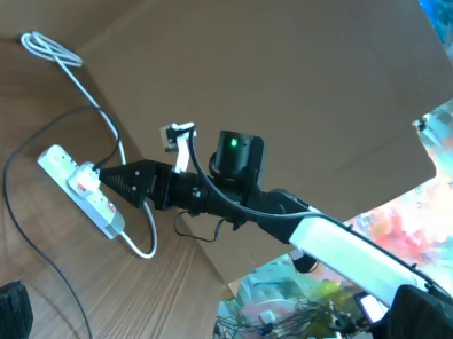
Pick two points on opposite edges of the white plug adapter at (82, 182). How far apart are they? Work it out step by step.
Real size ≈ 20.0 cm
Endpoints: (50, 147), (123, 226)
Apparent size = √((123 − 50)² + (226 − 147)²) = 108 px
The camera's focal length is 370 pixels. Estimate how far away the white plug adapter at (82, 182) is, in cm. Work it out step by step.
Depth = focal length × real size / apparent size = 370 × 20.0 / 108 = 68.5 cm
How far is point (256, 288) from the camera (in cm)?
268.7
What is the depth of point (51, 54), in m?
0.838
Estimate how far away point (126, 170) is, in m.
0.507
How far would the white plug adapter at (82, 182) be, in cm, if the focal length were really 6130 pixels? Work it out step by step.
Depth = focal length × real size / apparent size = 6130 × 20.0 / 108 = 1135.2 cm
